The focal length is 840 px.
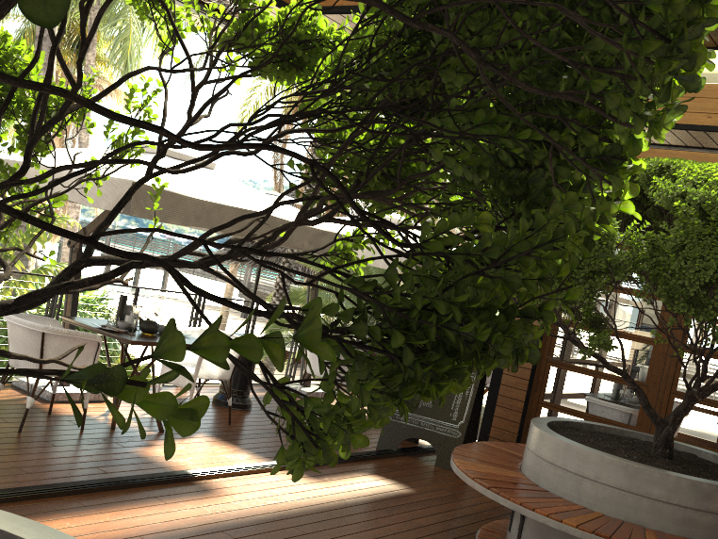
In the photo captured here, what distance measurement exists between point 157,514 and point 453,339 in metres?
4.31

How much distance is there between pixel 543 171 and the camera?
1.18 m

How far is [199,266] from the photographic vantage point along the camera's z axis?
1754 millimetres

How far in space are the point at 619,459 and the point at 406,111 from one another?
11.8ft

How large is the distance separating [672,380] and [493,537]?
11.1 ft

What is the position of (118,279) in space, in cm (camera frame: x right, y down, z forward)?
(-60, 2, 206)

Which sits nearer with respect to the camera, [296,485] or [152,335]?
[296,485]

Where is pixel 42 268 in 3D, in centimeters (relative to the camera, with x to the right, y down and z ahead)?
(-468, -2, 1230)

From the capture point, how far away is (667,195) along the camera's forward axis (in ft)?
14.6

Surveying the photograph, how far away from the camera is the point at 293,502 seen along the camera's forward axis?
18.2ft

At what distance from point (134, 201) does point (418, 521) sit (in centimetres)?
287

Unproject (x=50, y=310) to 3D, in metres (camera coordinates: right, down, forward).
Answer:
(-2.78, 0.37, 7.47)

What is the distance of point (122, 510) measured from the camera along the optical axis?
4.73 meters

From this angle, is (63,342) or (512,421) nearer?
(63,342)

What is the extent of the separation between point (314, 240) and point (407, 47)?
17.1ft

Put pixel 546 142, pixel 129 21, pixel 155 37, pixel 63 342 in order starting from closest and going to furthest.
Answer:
pixel 546 142, pixel 63 342, pixel 129 21, pixel 155 37

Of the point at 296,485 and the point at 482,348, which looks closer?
the point at 482,348

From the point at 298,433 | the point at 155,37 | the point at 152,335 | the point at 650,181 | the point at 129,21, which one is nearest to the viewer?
the point at 298,433

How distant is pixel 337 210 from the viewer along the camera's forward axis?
160 centimetres

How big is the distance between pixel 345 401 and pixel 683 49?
1.95 feet

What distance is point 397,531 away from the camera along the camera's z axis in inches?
212

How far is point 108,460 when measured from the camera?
5630 millimetres

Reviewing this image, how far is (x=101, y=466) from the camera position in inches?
214
